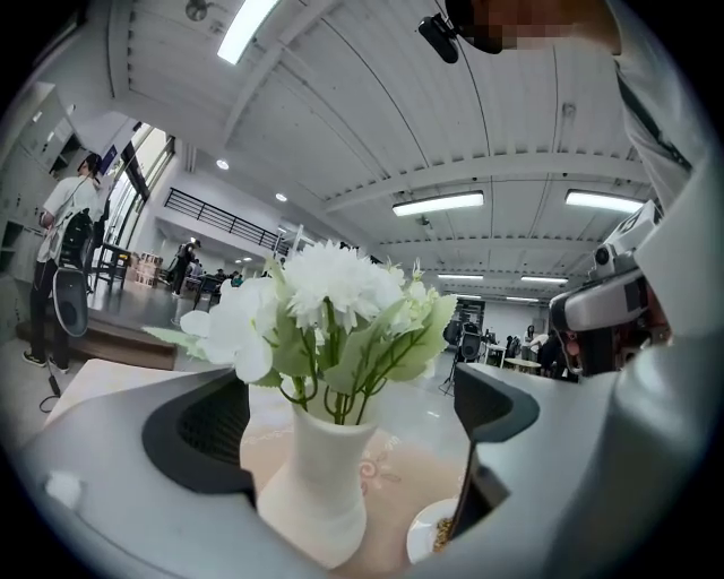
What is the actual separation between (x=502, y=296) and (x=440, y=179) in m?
4.710

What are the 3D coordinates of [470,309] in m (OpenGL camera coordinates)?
(3.958, -0.784, -5.477)

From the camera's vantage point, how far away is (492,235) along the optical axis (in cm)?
273.4

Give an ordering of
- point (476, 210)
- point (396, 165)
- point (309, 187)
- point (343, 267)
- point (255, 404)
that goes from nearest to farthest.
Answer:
point (343, 267)
point (255, 404)
point (396, 165)
point (476, 210)
point (309, 187)

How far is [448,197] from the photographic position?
69.11 inches

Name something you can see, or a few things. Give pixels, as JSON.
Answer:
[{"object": "flowers", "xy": [329, 304]}, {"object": "vase", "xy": [317, 485]}]

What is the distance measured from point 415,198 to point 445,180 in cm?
76.4

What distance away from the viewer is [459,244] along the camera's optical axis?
3279mm

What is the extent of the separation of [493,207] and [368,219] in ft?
7.427

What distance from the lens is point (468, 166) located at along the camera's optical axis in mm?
1490

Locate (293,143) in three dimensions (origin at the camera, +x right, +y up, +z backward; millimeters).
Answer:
(-846, 1860, -1727)

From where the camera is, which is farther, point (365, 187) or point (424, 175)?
point (365, 187)

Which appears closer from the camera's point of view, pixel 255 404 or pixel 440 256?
pixel 255 404

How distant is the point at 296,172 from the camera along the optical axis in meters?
2.299

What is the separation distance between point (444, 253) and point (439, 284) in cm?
123.4

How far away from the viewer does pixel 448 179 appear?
5.418 ft

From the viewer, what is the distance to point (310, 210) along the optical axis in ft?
9.520

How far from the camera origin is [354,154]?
1835 mm
